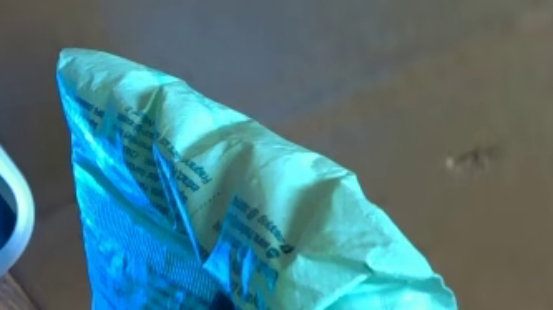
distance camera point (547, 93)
177 mm
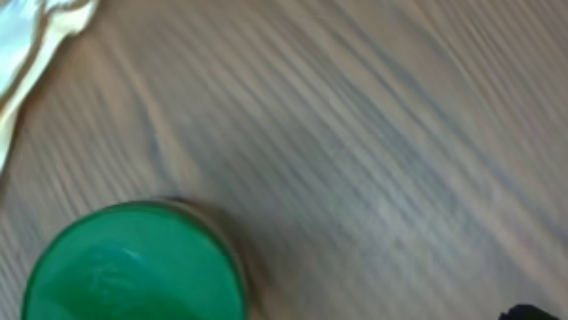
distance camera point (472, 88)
275 mm
